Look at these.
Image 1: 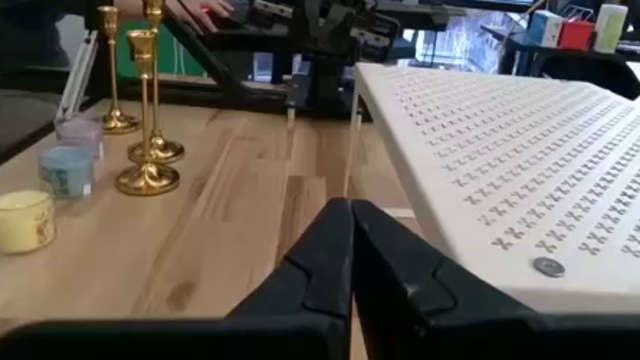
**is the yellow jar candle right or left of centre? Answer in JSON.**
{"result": "left"}

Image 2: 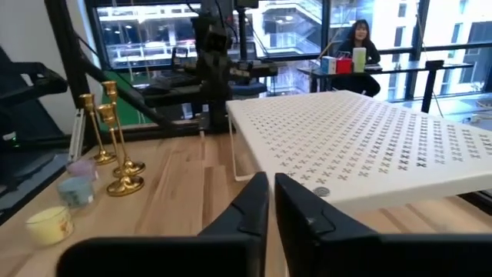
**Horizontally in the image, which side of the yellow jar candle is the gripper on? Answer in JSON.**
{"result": "right"}

